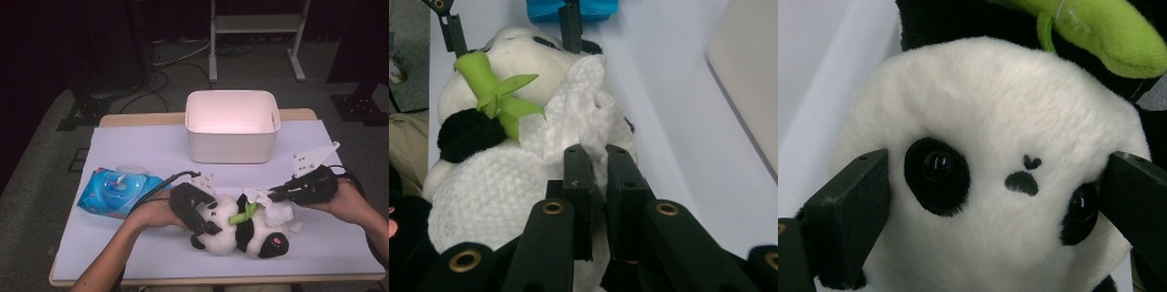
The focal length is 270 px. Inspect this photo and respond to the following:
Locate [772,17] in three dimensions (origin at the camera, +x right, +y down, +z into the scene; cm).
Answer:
(15.6, -10.6, 22.7)

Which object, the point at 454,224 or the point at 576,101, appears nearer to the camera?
the point at 454,224

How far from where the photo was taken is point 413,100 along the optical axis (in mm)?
1104

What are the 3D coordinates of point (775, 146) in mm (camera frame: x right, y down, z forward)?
(174, 1, 249)

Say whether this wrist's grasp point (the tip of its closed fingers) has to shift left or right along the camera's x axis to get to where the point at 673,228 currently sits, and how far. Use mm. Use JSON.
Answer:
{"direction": "right", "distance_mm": 19}

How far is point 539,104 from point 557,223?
12.2 centimetres

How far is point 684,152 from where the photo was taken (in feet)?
0.884

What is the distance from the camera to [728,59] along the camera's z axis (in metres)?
0.288

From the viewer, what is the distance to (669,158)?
266 mm

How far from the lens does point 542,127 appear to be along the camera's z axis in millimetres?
128

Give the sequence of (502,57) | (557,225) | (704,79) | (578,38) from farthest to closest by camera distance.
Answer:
(704,79), (578,38), (502,57), (557,225)

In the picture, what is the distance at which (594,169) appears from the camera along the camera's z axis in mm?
102

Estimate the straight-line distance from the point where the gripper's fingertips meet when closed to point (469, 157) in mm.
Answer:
62

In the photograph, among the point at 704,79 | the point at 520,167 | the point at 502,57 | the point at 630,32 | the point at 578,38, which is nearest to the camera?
the point at 520,167

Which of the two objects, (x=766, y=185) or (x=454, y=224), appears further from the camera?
(x=766, y=185)

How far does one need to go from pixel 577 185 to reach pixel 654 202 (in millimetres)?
22

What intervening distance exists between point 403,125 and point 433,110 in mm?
146

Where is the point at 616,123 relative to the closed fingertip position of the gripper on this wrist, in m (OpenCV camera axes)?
(0.013, -0.017, 0.008)

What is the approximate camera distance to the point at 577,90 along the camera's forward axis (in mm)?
132

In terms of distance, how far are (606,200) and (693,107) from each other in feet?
0.785

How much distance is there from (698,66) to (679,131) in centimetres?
10.2

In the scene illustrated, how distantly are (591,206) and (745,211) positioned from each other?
8.76 inches

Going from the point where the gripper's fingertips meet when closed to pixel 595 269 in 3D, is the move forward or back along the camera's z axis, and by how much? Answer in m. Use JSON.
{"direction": "back", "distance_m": 0.025}

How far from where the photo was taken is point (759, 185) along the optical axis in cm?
25.6

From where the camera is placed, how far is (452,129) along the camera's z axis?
0.145 meters

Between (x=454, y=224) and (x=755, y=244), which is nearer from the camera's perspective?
(x=454, y=224)

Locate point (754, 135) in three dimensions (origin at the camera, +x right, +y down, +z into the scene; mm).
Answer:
(170, -10, 273)
